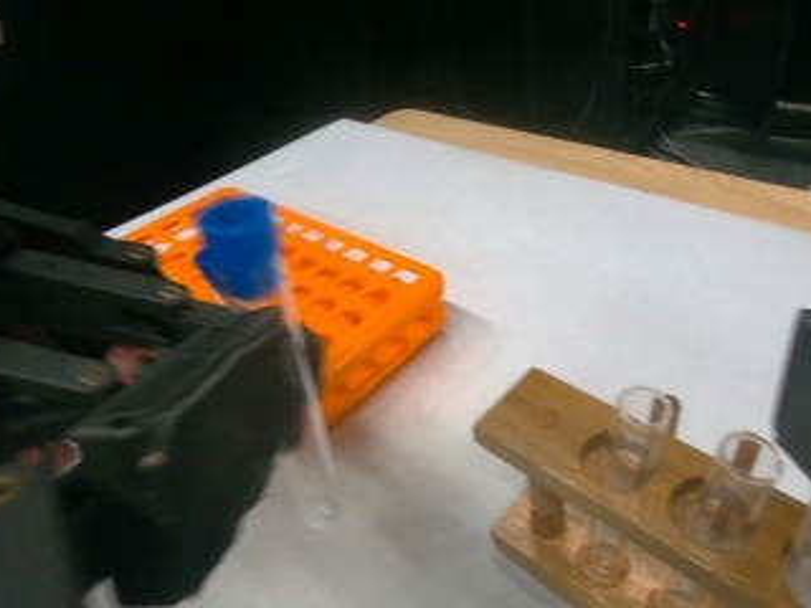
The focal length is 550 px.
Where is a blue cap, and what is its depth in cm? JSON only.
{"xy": [236, 259], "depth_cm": 11.5}
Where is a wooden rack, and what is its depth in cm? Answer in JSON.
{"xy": [541, 429], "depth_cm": 18.2}
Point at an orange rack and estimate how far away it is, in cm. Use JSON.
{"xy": [366, 290], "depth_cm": 31.7}
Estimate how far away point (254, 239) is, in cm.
11.4
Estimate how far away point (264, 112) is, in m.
1.277
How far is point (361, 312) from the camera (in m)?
0.302
